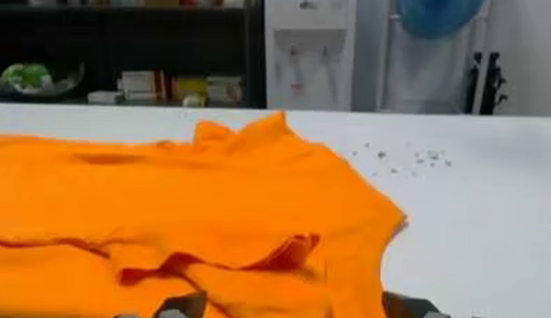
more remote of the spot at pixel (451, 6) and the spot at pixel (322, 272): the spot at pixel (451, 6)
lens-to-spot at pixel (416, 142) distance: 53.9 cm
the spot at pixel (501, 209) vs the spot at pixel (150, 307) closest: the spot at pixel (150, 307)
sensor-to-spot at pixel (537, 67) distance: 181.2 cm
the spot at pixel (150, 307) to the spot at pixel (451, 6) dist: 136.6 cm
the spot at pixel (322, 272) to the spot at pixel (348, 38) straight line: 133.7 cm
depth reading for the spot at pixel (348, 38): 154.3 cm
